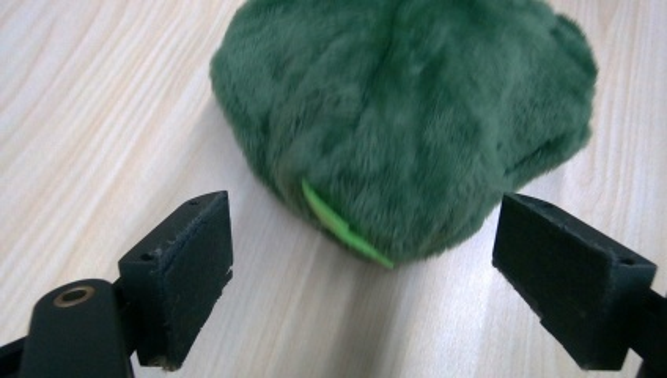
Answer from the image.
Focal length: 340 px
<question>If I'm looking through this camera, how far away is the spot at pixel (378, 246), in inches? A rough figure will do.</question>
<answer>Around 4 inches.</answer>
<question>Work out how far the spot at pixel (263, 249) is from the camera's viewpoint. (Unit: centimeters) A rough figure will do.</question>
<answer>I'd estimate 15 centimeters.</answer>
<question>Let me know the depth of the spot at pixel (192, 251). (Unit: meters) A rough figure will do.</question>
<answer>It's about 0.08 meters away.</answer>
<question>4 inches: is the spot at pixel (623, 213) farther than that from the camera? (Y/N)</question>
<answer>Y</answer>
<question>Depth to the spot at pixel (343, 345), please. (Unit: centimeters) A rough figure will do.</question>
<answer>The spot at pixel (343, 345) sits about 14 centimeters away.</answer>
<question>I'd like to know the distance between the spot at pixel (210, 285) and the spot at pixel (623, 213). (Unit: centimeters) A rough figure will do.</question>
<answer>That's roughly 19 centimeters.</answer>
